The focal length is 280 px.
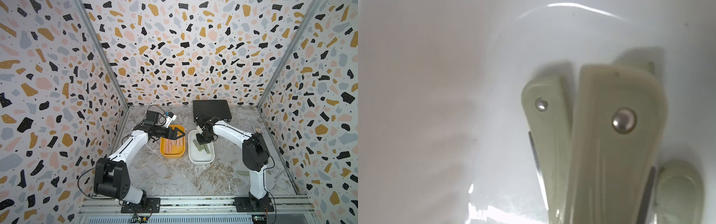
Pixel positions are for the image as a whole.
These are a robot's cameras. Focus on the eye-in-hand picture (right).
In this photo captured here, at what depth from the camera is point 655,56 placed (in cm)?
12.2

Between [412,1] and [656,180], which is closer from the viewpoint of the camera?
[412,1]

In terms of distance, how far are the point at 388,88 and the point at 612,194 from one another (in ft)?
0.24

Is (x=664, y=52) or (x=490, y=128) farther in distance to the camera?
(x=490, y=128)

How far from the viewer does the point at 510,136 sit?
14.4cm

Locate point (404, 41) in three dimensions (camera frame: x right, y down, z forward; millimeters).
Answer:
(-38, -18, 97)

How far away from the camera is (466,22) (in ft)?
0.40

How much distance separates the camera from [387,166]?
0.10 metres

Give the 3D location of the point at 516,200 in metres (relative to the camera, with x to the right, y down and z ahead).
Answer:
(-0.010, 0.044, 0.148)

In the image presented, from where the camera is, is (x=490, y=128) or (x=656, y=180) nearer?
(x=656, y=180)

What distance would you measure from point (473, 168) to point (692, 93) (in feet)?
0.36

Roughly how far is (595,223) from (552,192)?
0.06m

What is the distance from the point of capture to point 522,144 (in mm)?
143

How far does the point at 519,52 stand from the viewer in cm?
13.7

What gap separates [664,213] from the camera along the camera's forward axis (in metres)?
0.12

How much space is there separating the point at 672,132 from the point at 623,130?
0.234 ft

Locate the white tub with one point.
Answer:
[398,106]

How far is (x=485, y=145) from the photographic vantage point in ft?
0.48
